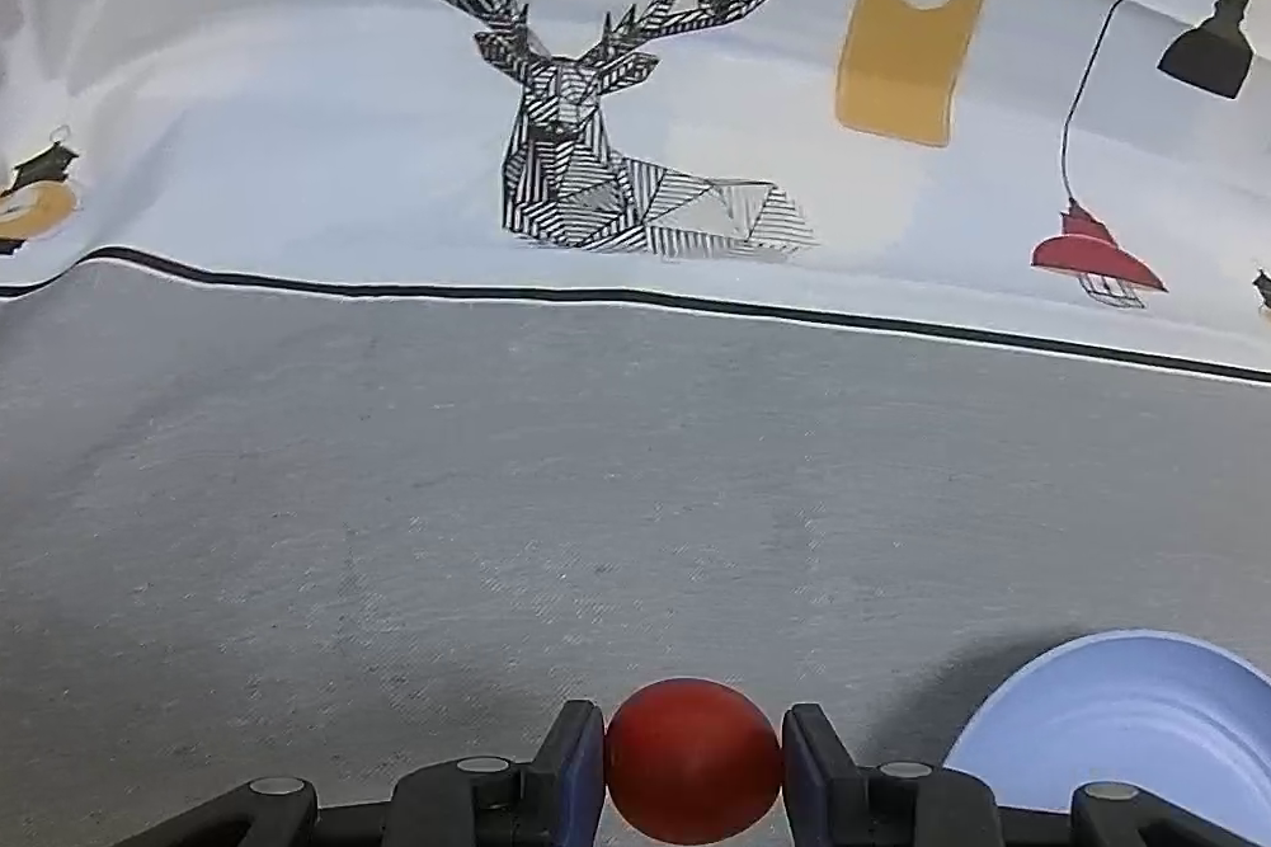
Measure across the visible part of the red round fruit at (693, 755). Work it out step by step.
Real span ≈ 2.7 cm
Edges: (693, 680), (693, 843)
Apparent span = 843 − 680 = 163 px
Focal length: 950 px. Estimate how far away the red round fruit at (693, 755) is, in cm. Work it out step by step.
Distance = focal length × real span ÷ apparent span = 950 × 2.7 ÷ 163 = 15.7 cm
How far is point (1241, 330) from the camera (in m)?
0.42
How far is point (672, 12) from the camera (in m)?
0.38
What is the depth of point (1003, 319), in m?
0.38
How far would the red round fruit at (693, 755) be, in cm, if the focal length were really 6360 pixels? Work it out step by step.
Distance = focal length × real span ÷ apparent span = 6360 × 2.7 ÷ 163 = 105.3 cm
